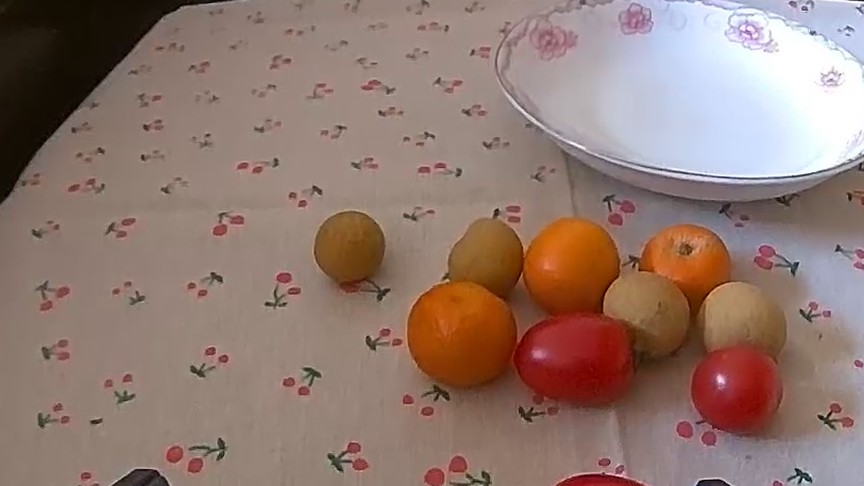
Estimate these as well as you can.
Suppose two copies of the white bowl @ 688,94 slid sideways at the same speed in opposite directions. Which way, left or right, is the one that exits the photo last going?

left

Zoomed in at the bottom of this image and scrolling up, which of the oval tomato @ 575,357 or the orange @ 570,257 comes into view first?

the oval tomato

